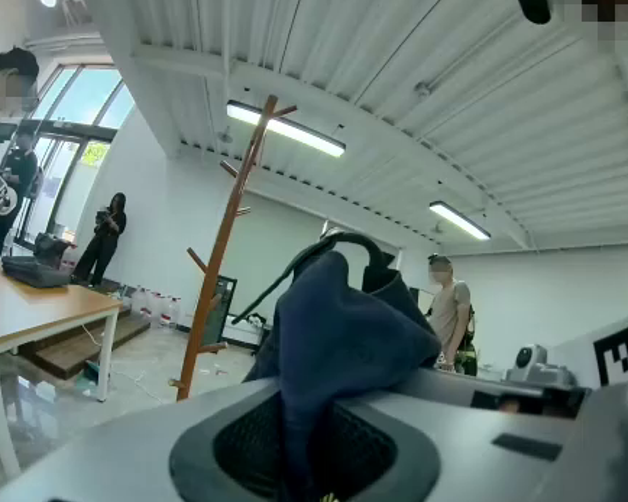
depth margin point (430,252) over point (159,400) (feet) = 10.6
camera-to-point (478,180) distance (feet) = 7.4
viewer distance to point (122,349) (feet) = 5.7
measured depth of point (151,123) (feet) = 7.5
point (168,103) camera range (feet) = 7.5
